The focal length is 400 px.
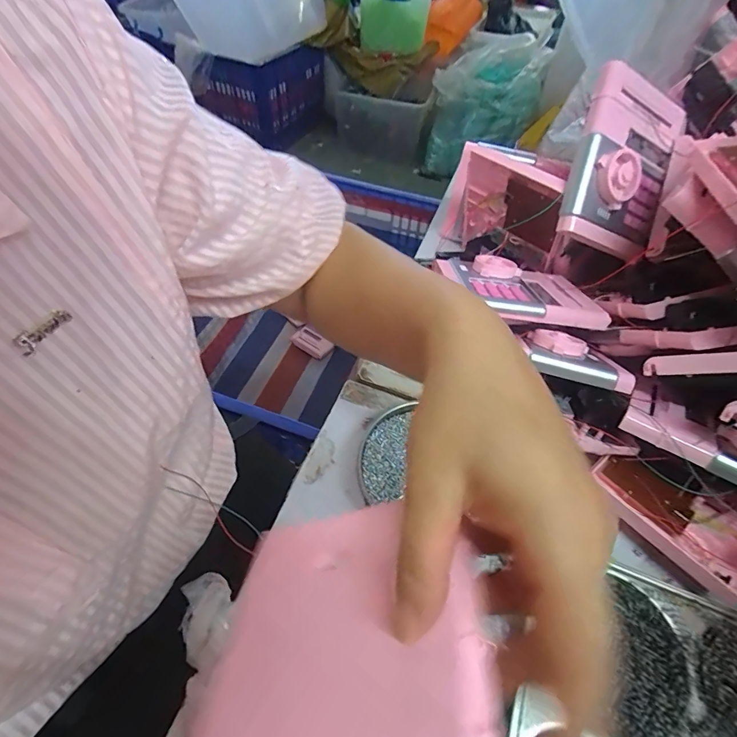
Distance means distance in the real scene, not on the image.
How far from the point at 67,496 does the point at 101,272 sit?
0.123 meters

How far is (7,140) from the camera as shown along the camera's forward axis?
0.174 meters

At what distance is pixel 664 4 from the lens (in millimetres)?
396

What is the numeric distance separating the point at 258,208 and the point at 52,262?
0.121 meters

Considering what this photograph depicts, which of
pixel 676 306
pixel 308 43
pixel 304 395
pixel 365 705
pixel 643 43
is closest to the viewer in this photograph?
pixel 365 705

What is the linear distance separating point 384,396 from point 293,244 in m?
0.206

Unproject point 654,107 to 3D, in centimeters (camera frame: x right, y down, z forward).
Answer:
(30.2, -27.6, 42.1)

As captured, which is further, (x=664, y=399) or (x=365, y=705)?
(x=664, y=399)

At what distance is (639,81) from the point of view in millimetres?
392

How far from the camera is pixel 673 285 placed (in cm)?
43.9

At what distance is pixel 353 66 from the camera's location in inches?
77.04

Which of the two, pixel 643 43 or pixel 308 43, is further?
pixel 308 43

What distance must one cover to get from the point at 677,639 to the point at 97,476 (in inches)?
15.49

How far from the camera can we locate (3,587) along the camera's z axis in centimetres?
19.3

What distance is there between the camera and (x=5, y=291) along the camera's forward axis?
0.184 meters

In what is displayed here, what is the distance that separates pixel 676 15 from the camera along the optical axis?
397 mm

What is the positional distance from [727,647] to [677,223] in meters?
0.329

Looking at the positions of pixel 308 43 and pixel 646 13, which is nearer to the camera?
pixel 646 13

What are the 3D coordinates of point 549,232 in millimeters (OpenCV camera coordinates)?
(211, -158, 465)

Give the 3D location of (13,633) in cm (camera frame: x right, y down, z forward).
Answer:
(-17.4, 13.0, 19.5)

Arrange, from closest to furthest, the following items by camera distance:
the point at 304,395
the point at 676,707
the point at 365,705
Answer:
the point at 365,705, the point at 676,707, the point at 304,395

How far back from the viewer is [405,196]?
112.6cm
